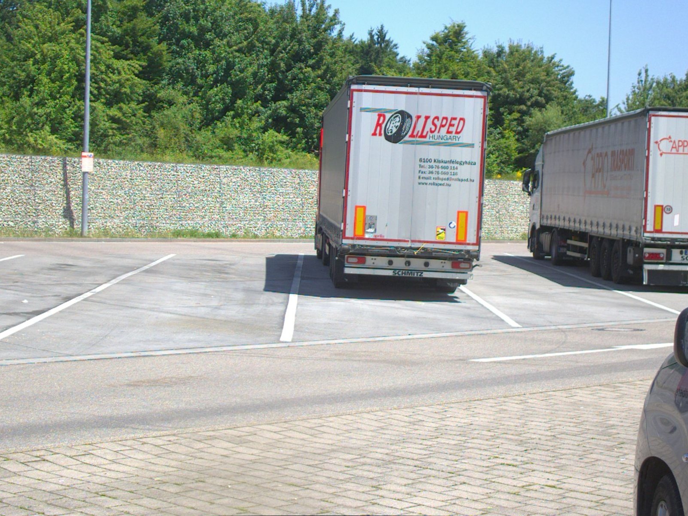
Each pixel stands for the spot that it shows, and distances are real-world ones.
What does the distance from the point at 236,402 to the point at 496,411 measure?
2400 millimetres

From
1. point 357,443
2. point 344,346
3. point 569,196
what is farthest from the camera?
point 569,196

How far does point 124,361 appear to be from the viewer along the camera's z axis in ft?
52.9

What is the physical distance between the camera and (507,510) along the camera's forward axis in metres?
7.44

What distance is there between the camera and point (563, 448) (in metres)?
9.37

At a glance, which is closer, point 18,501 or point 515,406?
point 18,501

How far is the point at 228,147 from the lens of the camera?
55644 millimetres

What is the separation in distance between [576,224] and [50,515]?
1405 inches

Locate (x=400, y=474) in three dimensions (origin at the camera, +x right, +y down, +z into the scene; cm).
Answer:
(32, 121, 825)

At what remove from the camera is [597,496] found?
7923 mm

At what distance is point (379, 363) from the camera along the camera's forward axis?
16.2m

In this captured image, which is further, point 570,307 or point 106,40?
point 106,40

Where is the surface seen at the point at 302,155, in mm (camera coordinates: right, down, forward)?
(-1630, -4057, 58613)

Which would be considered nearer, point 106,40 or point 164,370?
point 164,370

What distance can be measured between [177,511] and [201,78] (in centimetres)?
4983

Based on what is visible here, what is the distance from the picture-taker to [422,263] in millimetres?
26961

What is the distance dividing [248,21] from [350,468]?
173ft

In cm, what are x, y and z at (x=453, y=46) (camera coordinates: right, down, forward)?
(514, -991, 6962)

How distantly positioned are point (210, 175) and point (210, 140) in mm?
3320

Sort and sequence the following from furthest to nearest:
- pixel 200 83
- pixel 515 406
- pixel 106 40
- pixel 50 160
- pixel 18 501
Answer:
pixel 200 83 → pixel 106 40 → pixel 50 160 → pixel 515 406 → pixel 18 501

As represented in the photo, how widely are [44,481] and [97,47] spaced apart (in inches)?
1820

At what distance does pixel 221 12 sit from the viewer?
5761 cm

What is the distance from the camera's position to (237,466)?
8.34m
